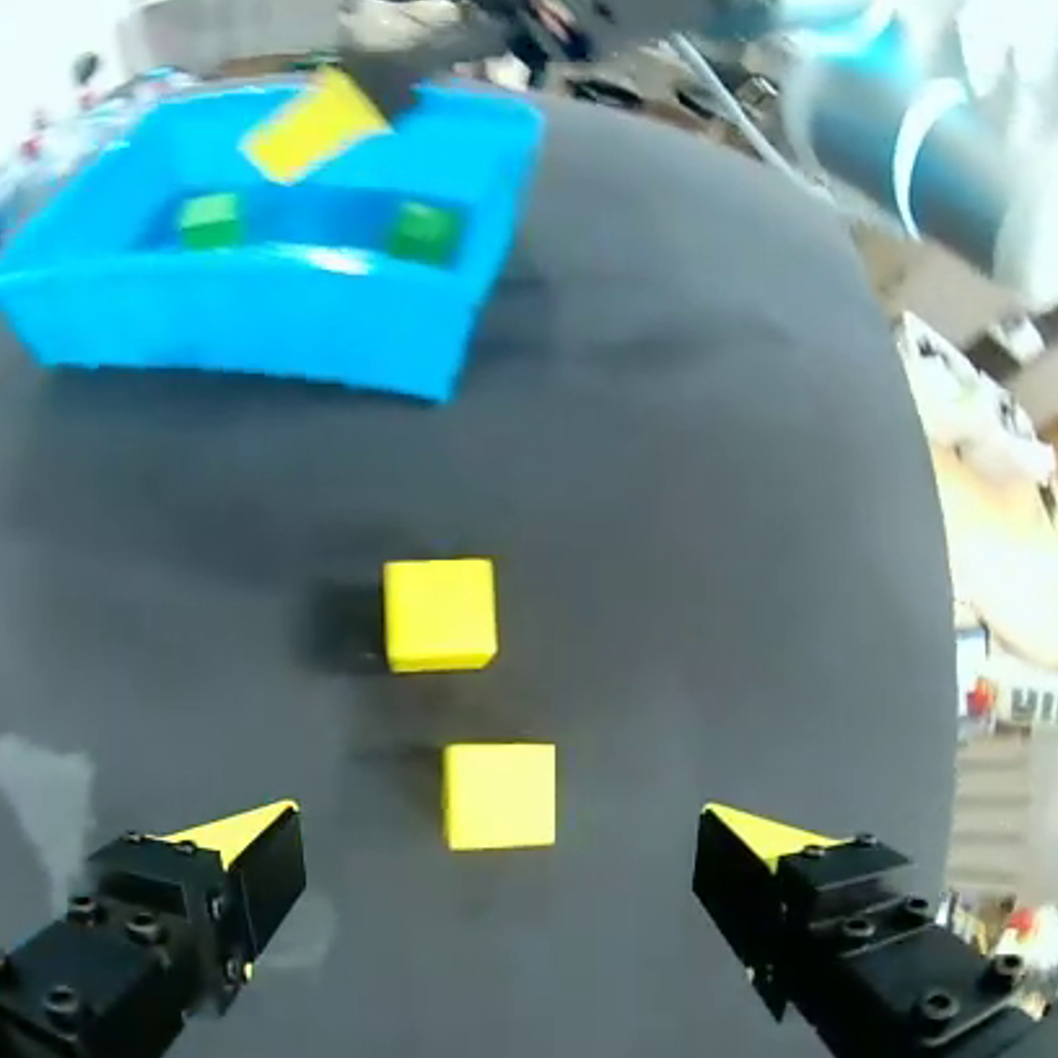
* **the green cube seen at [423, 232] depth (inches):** 8
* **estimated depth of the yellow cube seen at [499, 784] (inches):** 6
